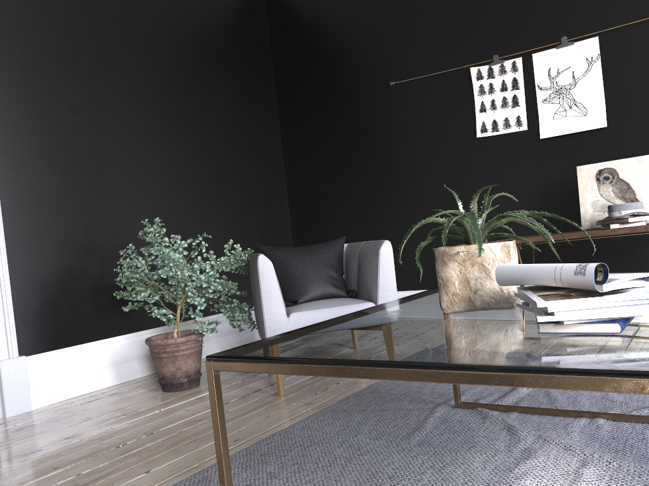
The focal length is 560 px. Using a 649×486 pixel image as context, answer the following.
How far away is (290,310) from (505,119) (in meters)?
2.40

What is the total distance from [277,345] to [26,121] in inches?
120

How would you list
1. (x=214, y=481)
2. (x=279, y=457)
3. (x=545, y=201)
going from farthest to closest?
(x=545, y=201)
(x=279, y=457)
(x=214, y=481)

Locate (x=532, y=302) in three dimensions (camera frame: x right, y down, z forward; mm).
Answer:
(436, 102, 1176)

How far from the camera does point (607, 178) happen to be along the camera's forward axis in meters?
3.74

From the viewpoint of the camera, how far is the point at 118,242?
408 cm

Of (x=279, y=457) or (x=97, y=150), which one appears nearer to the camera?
(x=279, y=457)

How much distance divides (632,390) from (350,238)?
4482 mm

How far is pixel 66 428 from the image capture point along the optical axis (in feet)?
9.72

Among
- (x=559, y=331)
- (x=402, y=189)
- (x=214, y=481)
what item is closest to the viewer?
(x=559, y=331)

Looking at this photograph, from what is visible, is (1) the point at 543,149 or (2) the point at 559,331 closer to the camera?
(2) the point at 559,331

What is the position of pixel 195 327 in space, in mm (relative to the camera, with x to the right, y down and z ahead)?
(-1049, 597, 4570)

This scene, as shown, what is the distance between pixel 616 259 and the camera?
401 centimetres

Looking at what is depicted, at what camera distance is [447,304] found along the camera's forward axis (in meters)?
1.63

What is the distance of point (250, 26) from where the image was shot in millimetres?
5461

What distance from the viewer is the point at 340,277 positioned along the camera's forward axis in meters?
3.52

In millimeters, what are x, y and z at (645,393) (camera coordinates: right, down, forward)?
(473, 205, 828)

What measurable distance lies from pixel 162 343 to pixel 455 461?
207 cm

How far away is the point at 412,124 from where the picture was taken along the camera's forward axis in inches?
191

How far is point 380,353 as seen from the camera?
46.1 inches

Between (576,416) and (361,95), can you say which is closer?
(576,416)

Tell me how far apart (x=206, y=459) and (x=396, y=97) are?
11.9 feet

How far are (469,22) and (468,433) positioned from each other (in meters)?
3.48
